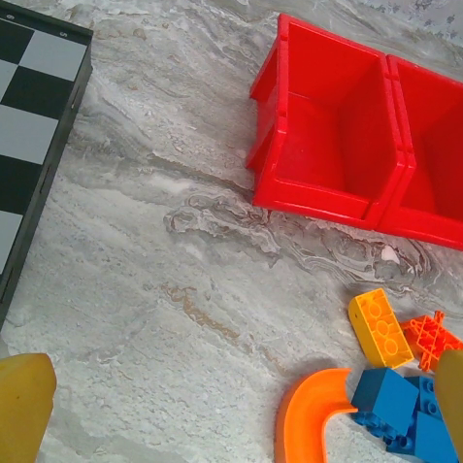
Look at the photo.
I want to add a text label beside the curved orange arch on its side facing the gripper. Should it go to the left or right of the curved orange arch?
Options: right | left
left
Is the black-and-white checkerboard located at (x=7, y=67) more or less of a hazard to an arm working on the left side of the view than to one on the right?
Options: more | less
more
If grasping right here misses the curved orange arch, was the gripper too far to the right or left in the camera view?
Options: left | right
left
